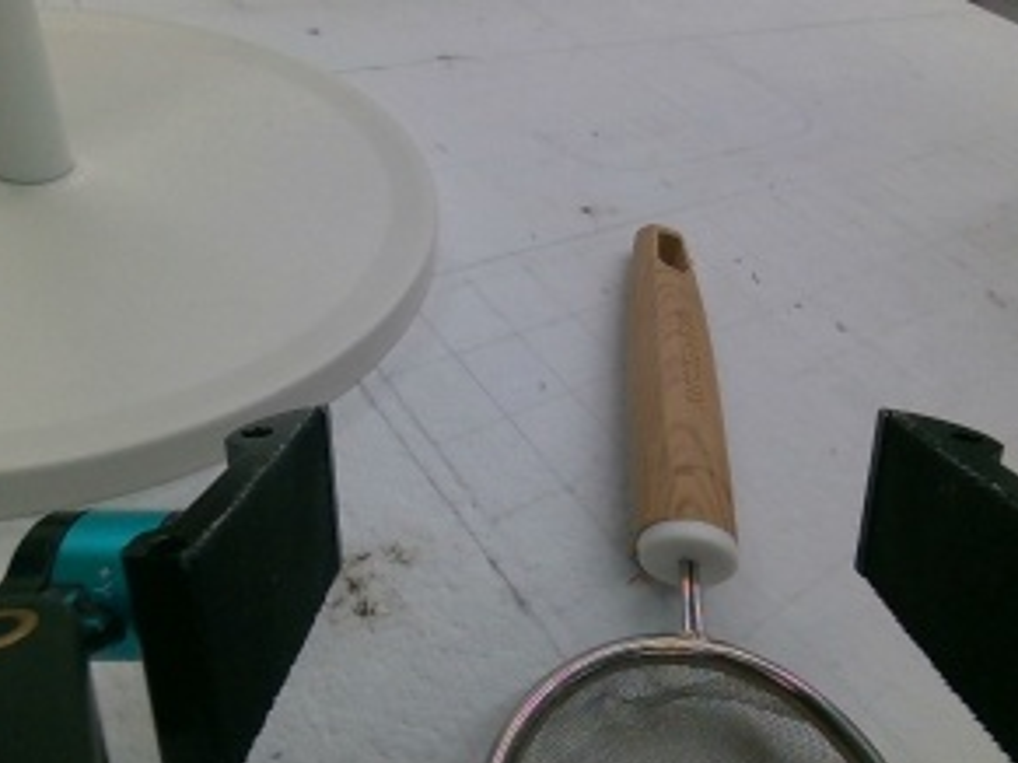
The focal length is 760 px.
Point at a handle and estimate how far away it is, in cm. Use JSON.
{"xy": [680, 453], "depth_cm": 15.6}
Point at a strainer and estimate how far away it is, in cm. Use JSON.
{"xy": [669, 743], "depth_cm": 12.8}
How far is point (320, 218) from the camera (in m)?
0.206
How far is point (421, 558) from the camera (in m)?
0.152
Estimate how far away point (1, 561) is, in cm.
13.5
